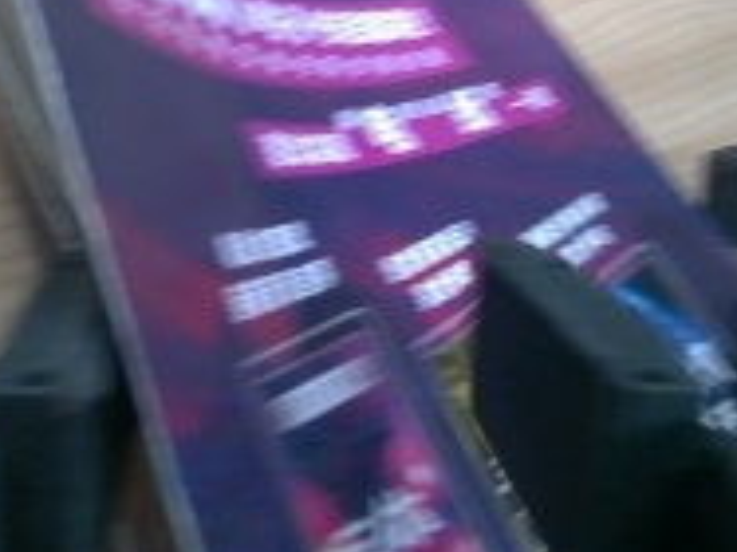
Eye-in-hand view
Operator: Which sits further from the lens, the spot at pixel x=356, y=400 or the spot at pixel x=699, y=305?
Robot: the spot at pixel x=699, y=305
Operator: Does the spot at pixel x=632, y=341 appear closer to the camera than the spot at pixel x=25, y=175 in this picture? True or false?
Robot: true
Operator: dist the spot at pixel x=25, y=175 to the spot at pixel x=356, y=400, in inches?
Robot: 2.7 in
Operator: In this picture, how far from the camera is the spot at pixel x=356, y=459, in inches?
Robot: 5.1 in
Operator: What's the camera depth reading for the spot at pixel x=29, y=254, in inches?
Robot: 5.4 in
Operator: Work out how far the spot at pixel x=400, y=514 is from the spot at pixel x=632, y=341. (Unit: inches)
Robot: 2.2 in
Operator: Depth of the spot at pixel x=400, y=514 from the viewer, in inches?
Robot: 5.0 in
